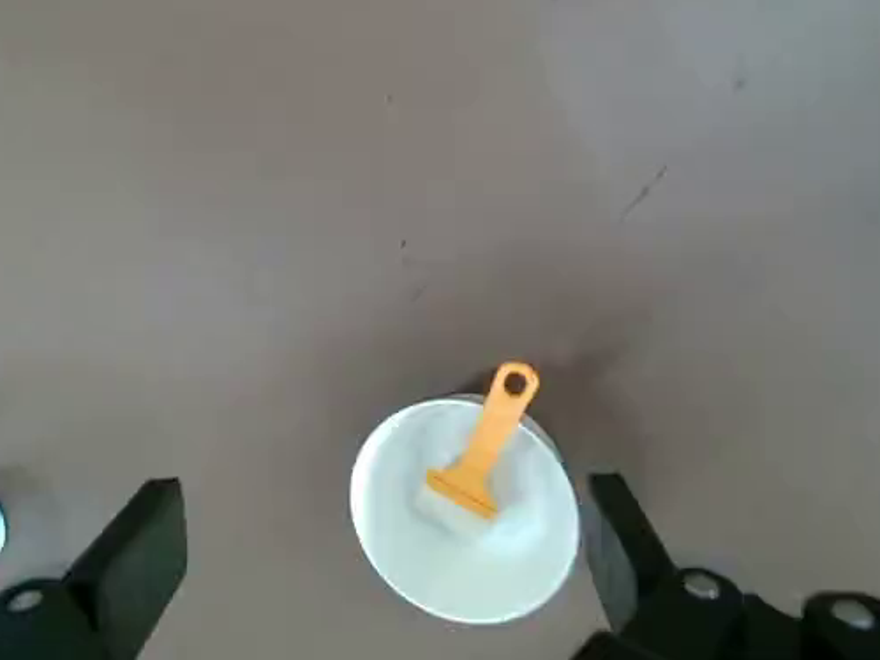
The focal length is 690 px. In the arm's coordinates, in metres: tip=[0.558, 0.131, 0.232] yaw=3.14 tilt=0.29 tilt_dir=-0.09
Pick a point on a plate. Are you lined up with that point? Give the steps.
Plate: at (519, 540)
Where the gripper would land: (534, 303)
Gap right in the image ≈ -0.004 m
Gap up in the image ≈ -0.126 m
Image right, in the arm's axes = (cos(yaw), sin(yaw)) = (cos(3.14), sin(3.14)) = (-1.000, 0.002)
Image up, in the arm's axes = (-sin(yaw), cos(yaw)) = (-0.002, -1.000)
Move = gap right · image right + gap up · image up = -0.004 · (-1.000, 0.002) + (-0.126) · (-0.002, -1.000) = (0.004, 0.126) m
Goal = tip + move = (0.558, 0.131) + (0.004, 0.126) = (0.562, 0.257) m
Distance to move = √(0.004² + 0.126²) = 0.126 m
Lined up (within 0.02 m)? 0.126 ≥ 0.02, so no
